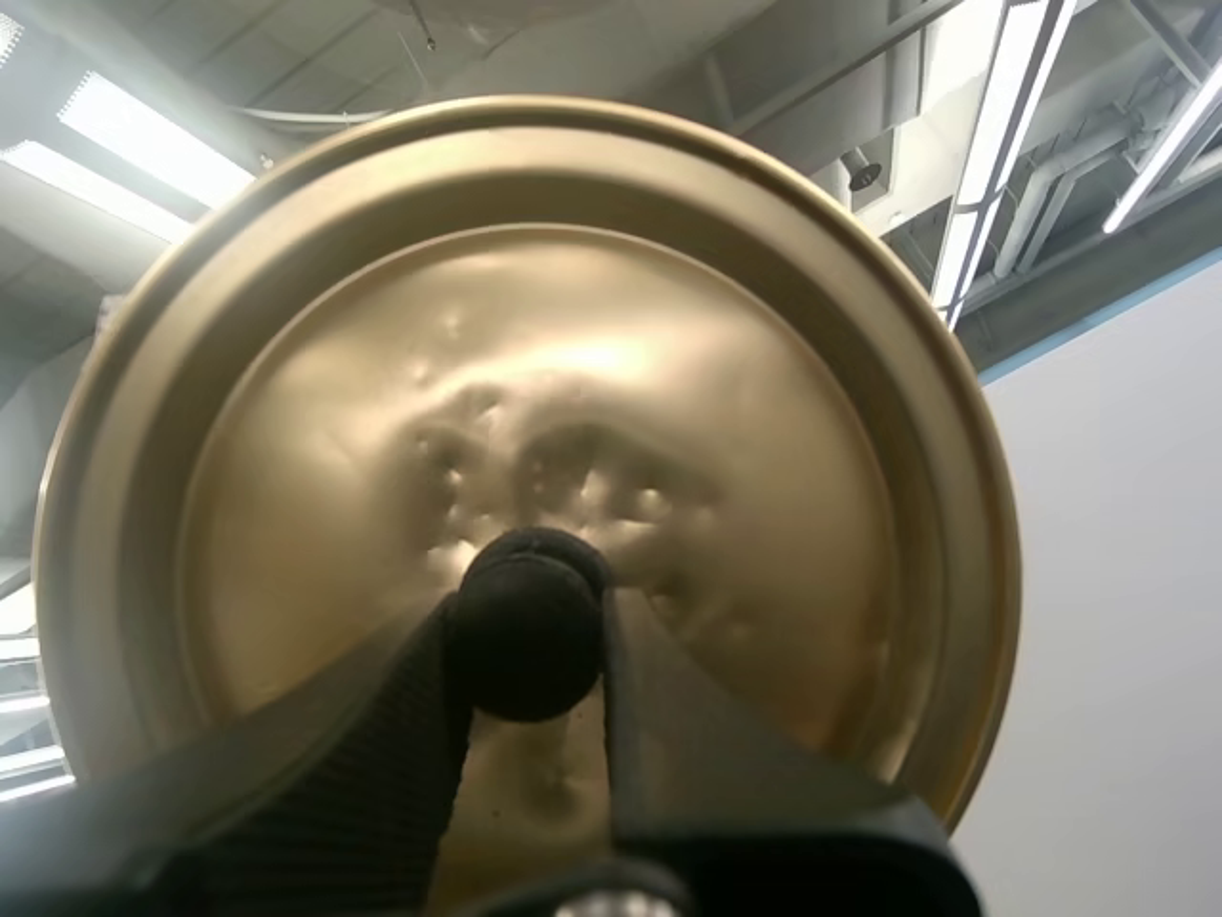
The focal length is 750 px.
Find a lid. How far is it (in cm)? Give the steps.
Position in the image: (489, 316)
Edges: (65, 424), (1005, 474)
Span in the image = sqrt((1005 - 65)^2 + (474 - 424)^2) = 941 px
True span: about 16.9 cm
Depth = focal length * true span / span in the image = 750 * 16.9 / 941 = 13.5 cm
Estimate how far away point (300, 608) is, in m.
0.143
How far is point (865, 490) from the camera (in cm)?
14.2
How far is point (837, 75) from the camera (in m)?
2.731
